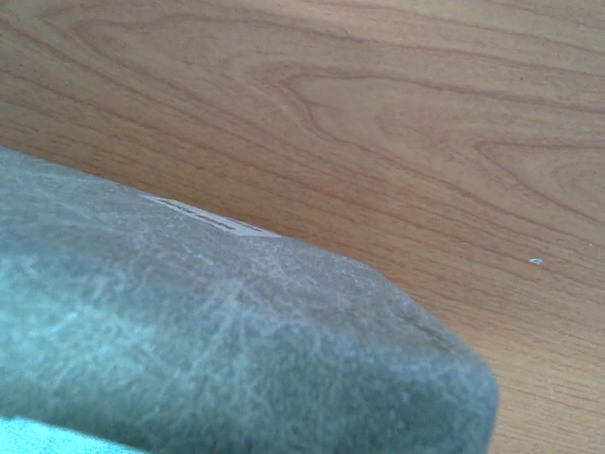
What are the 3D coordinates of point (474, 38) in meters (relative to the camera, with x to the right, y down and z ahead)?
(0.058, -0.063, 0.124)

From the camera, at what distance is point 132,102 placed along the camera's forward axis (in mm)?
113

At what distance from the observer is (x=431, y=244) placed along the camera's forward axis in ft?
0.400

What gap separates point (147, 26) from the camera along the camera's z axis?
113mm

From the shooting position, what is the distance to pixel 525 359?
0.409 ft

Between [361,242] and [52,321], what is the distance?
9.2 cm

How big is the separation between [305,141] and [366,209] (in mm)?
29

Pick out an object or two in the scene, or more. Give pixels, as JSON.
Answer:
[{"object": "lid", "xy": [236, 350]}]

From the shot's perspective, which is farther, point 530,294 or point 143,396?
point 530,294

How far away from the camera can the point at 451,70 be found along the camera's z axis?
0.123 m

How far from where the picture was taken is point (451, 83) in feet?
0.403

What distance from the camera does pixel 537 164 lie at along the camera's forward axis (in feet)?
0.412

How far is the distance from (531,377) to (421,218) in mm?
67

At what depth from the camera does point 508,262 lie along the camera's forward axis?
4.90 inches

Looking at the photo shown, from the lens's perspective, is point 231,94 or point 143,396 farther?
point 231,94

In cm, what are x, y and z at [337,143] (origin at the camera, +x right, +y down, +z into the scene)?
(1.1, -2.6, 11.9)

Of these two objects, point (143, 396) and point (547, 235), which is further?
point (547, 235)

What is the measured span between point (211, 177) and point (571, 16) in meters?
0.135
